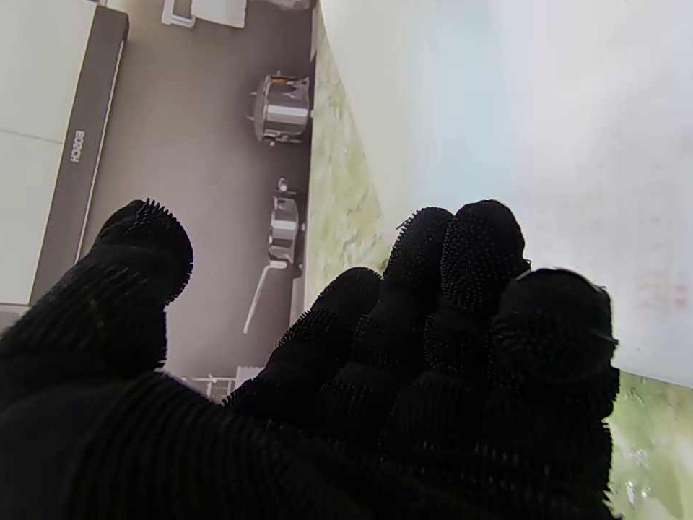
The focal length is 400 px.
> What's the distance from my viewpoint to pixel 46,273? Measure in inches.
Around 20.0in.
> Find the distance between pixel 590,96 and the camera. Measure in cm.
Around 15.4cm.
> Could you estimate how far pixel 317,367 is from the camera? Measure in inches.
Around 4.1in.
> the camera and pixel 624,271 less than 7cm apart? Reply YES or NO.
NO.
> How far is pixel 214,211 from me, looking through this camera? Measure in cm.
Around 61.9cm.
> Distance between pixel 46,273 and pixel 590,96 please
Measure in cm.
Around 61.8cm.
